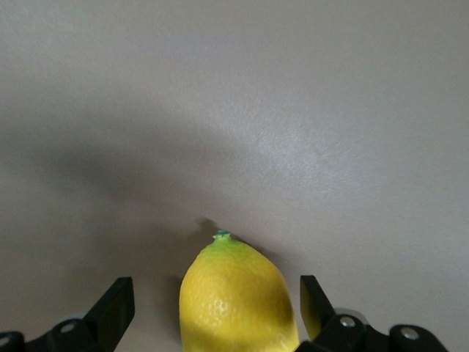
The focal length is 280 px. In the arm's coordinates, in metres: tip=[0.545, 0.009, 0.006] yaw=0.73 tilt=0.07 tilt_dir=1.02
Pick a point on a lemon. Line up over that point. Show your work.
Lemon: pixel (235, 307)
Spot straight below the gripper: (217, 280)
Gap right in the picture ≈ 0.007 m
Gap up in the picture ≈ 0.006 m, after correcting for the viewing angle (in raw pixels, the point is below the landing spot)
Picture right, in the arm's axes = (cos(yaw), sin(yaw)) = (cos(0.73), sin(0.73)) = (0.745, 0.667)
Picture up, in the arm's axes = (-sin(yaw), cos(yaw)) = (-0.667, 0.745)
Move = gap right · picture right + gap up · picture up = 0.007 · (0.745, 0.667) + 0.006 · (-0.667, 0.745) = (0.001, 0.009) m
New position = tip + move = (0.545, 0.009) + (0.001, 0.009) = (0.546, 0.018) m
Length of the move = √(0.001² + 0.009²) = 0.009 m
Lined up before moving (within 0.02 m)? 0.009 < 0.02, so yes
